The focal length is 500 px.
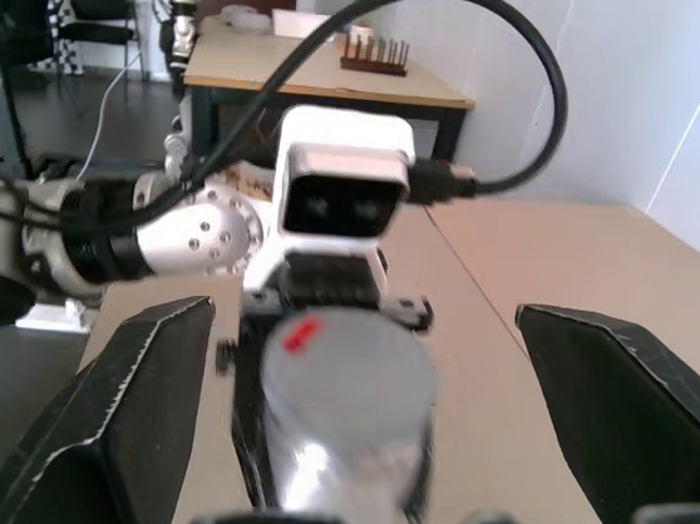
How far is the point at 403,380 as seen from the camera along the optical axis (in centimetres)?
12.3

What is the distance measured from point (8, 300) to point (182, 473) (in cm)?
24.1

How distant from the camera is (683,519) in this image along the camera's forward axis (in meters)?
0.050

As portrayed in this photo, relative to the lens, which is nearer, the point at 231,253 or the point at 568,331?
the point at 568,331

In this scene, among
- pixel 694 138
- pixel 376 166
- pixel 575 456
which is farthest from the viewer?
pixel 694 138

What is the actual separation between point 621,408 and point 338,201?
110 millimetres

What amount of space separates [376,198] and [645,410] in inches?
4.31

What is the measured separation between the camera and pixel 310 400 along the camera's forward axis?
115 millimetres

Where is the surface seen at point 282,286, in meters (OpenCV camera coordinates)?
(-0.024, 0.009, 0.177)

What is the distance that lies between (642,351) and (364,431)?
0.060m

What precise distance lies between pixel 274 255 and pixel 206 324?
0.315 ft

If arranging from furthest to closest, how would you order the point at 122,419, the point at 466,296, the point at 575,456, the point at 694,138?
the point at 694,138, the point at 466,296, the point at 575,456, the point at 122,419

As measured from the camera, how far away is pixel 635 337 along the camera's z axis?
0.075 m

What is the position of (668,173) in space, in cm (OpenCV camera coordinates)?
(48.0, -13.4, 76.1)

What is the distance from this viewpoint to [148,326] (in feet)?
0.243

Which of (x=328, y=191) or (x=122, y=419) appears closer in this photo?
(x=122, y=419)

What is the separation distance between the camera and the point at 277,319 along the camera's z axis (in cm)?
17.1

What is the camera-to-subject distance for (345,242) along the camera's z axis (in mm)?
186

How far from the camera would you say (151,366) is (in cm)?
6.9

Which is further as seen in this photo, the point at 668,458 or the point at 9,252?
the point at 9,252

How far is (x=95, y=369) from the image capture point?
0.214 ft

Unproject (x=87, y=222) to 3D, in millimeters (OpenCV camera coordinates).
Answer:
(-133, -20, 243)

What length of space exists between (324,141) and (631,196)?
2.666 feet
